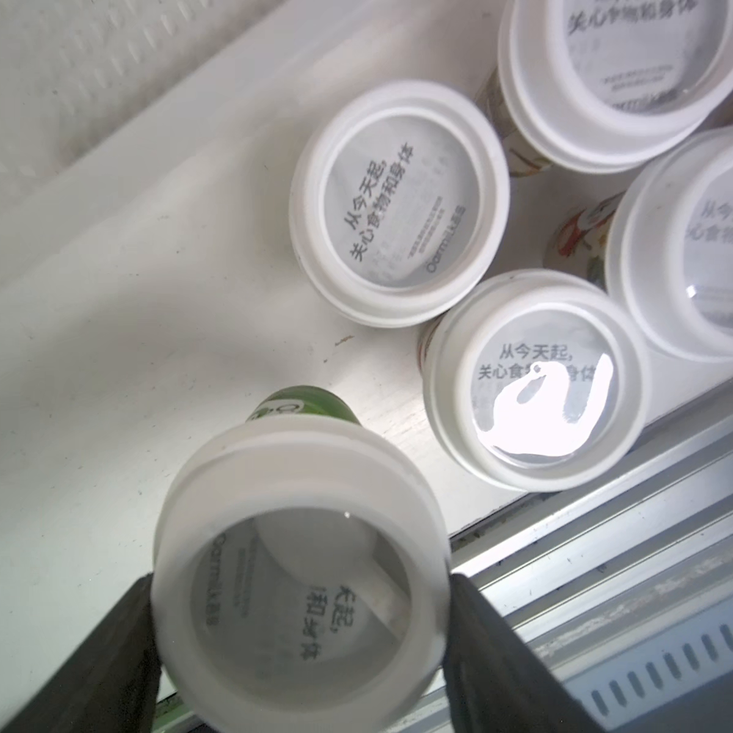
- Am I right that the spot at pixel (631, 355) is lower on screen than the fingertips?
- No.
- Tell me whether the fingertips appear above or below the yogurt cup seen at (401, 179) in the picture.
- The fingertips appear below the yogurt cup seen at (401, 179) in the picture.
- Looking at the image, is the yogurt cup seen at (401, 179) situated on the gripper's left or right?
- Looks like right.
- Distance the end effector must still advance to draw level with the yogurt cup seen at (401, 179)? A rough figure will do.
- Approximately 0.09 metres.
